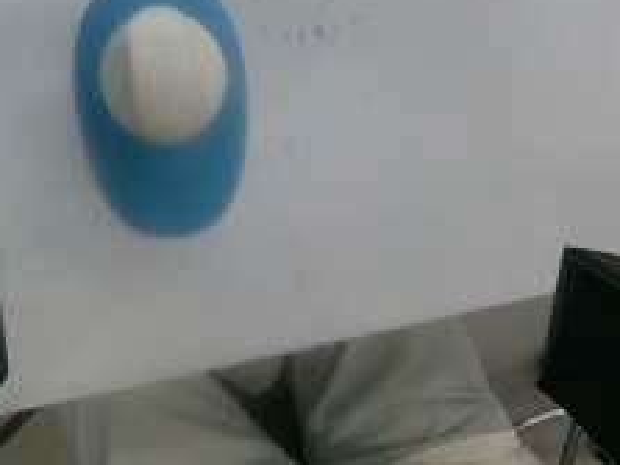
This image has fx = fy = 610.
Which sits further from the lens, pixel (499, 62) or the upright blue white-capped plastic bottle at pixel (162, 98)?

pixel (499, 62)

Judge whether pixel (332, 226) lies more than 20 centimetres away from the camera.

Yes

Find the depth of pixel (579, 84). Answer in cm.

39.5

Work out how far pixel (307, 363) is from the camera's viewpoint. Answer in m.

0.543

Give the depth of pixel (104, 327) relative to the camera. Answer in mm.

340

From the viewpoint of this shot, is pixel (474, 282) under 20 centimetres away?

No

